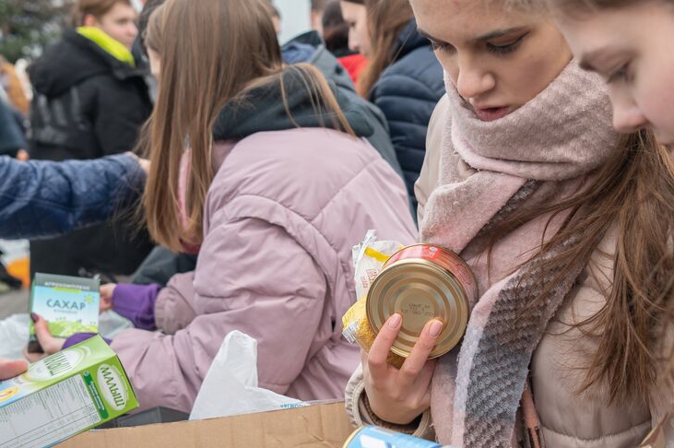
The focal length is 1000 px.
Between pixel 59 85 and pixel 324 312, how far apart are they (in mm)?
3513

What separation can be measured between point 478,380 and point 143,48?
3813 millimetres

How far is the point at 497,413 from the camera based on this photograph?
1742mm

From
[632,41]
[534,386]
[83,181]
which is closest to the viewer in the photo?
[632,41]

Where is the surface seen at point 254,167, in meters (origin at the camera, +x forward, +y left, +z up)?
(2.80, 0.23, 0.16)

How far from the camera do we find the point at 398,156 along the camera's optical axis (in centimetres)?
407

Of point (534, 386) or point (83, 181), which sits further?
point (83, 181)

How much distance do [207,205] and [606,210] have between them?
1.45 metres

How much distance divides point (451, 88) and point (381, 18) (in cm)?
258

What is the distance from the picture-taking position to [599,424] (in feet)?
5.61

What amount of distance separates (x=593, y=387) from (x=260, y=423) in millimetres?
621

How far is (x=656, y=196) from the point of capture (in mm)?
1702

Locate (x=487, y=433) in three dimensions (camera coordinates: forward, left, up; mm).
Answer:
(1748, -268, -375)

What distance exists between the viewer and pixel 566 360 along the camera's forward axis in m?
1.73

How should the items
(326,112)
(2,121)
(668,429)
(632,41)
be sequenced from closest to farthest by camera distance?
(632,41) → (668,429) → (326,112) → (2,121)

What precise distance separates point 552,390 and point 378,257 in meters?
0.44

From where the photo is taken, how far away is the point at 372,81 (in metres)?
4.62

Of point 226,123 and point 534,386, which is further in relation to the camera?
point 226,123

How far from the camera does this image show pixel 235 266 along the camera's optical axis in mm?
2694

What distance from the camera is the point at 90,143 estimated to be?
19.2 ft

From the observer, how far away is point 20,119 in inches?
538

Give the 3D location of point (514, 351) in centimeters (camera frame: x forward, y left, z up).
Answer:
(174, -31, -23)

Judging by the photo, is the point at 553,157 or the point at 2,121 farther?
the point at 2,121
